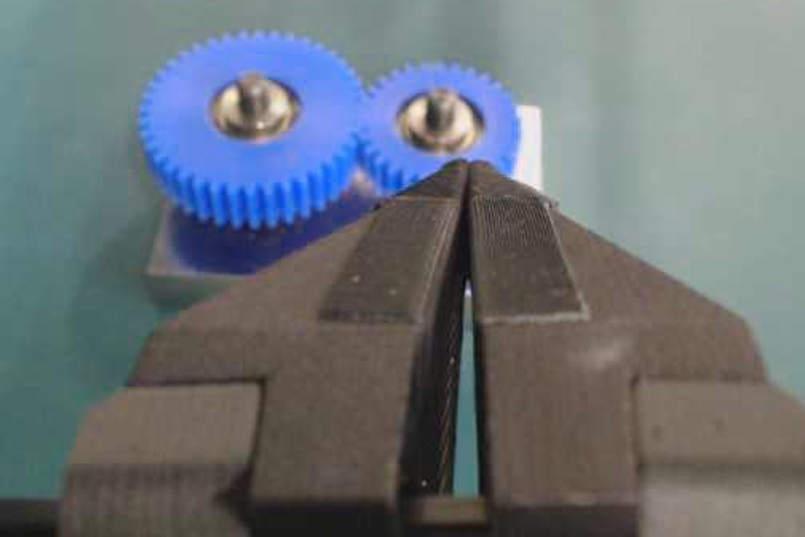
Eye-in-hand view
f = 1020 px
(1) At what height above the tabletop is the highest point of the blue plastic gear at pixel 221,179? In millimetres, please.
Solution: 66 mm
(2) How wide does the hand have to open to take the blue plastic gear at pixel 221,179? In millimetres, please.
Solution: 76 mm
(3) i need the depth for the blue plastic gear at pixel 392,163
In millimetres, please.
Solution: 357 mm
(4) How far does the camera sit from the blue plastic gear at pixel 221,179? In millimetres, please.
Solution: 348 mm
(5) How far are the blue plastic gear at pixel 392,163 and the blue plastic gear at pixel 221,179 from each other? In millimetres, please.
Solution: 59 mm
